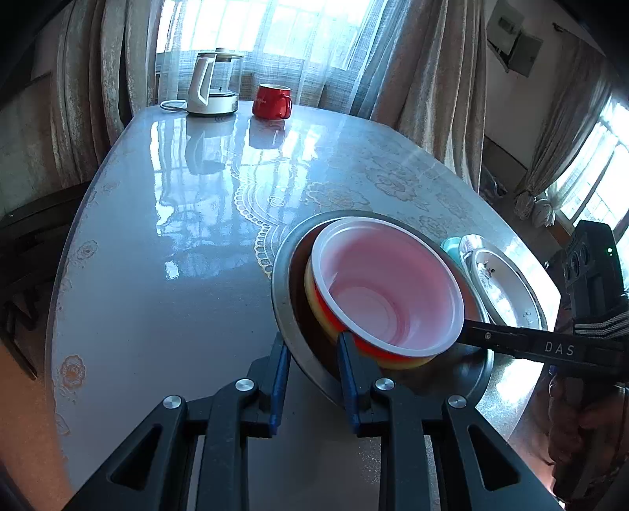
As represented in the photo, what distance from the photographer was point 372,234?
190 mm

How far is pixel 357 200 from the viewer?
32.6cm

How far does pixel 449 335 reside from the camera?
13.3cm

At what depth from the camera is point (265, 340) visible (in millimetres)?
164

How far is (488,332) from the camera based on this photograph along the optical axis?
0.139 meters

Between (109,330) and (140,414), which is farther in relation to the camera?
(109,330)

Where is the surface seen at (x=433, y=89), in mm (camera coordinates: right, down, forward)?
(556, -848, 762)

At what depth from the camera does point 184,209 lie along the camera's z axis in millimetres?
226

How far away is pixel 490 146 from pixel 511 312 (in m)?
2.374

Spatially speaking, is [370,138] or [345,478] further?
[370,138]

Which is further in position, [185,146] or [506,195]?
[506,195]

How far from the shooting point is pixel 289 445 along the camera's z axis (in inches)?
4.76

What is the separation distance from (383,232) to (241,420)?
172mm

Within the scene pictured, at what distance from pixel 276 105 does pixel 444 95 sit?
3.003ft

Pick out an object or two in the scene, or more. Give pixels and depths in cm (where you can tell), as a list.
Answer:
- red mug [272, 101]: 45.5 cm
- steel basin [291, 346]

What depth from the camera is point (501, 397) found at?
6.89 inches

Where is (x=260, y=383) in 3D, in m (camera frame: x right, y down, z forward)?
(-0.018, 0.039, 0.078)

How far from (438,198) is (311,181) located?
0.983 ft
